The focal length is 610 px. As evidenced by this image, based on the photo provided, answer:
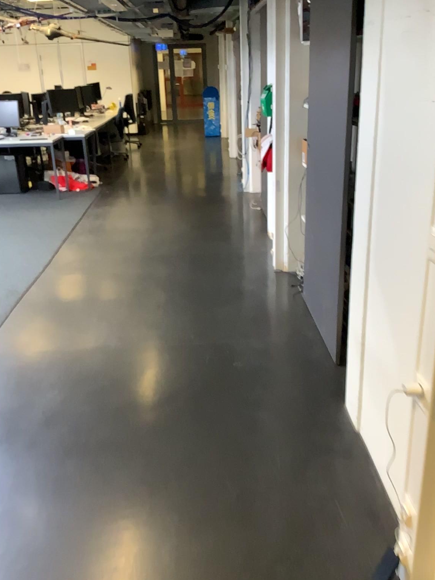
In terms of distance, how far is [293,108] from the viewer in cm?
432

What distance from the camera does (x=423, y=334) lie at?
67.6 inches

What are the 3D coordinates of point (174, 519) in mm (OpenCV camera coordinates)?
(-157, 837, 2201)

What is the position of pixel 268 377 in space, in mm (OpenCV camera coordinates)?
(266, 461, 3182)

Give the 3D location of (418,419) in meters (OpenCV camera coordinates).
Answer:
(0.56, 0.36, 1.67)

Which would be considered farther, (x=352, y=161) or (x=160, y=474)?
(x=352, y=161)

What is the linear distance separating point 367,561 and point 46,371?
6.59 feet

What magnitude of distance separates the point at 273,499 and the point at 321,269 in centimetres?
148

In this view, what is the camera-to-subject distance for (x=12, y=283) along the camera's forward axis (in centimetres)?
468

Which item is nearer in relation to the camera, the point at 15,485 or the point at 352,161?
the point at 15,485

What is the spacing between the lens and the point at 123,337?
370 cm

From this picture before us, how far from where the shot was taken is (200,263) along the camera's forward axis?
4987 mm

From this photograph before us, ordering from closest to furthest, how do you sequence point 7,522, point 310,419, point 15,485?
point 7,522 → point 15,485 → point 310,419

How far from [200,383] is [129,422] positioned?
1.56ft

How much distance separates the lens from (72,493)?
235 centimetres

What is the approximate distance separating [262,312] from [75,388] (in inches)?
55.0

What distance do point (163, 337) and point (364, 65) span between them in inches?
79.6

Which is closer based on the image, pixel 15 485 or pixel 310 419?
pixel 15 485

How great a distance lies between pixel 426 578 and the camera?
1.74 m

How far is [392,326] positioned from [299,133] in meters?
2.51

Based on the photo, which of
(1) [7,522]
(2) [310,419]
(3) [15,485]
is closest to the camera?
(1) [7,522]

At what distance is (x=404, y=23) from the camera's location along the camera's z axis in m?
1.88

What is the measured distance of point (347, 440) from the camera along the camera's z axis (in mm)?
2620
